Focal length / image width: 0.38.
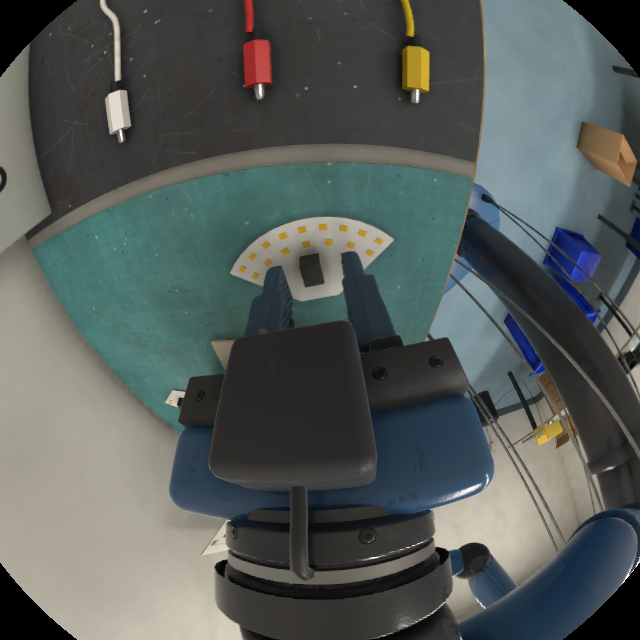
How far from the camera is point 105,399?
0.252 metres

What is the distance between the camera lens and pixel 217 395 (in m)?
0.074

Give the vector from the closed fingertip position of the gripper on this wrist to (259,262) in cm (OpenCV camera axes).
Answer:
(-4.0, -1.2, 0.9)

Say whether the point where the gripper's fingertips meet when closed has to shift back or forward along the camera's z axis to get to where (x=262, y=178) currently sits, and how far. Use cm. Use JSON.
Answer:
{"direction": "back", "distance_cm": 3.0}

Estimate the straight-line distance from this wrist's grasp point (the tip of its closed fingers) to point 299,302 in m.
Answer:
0.044

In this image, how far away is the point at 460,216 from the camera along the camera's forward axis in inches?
5.72

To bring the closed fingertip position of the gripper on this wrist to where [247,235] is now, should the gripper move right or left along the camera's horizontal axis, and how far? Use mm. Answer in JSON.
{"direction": "left", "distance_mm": 46}

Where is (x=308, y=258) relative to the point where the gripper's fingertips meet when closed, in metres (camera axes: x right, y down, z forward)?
(-0.005, -0.013, 0.002)

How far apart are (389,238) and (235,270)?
11.2 centimetres

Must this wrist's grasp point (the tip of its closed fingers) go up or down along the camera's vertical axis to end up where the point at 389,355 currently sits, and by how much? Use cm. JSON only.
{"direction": "down", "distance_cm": 3.9}

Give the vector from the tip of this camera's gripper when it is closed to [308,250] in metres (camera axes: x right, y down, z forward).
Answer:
(-0.005, -0.019, 0.005)

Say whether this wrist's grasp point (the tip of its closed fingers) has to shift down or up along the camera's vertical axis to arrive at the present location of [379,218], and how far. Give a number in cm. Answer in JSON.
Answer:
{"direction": "up", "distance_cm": 3.9}

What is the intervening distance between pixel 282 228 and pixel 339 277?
0.183ft

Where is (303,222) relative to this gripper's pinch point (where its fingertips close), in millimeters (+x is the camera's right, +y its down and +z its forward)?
(-7, -34, -10)

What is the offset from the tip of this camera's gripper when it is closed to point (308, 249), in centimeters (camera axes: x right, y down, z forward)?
(-0.5, -2.0, 0.4)

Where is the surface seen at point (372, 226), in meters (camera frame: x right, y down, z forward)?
(0.035, -0.062, 0.150)

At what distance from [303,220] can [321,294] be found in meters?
0.062

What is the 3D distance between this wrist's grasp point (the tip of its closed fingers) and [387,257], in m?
0.057

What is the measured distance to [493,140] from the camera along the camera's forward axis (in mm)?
653

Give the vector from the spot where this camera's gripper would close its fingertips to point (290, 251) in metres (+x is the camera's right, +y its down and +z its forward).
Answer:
(-0.017, -0.018, 0.004)
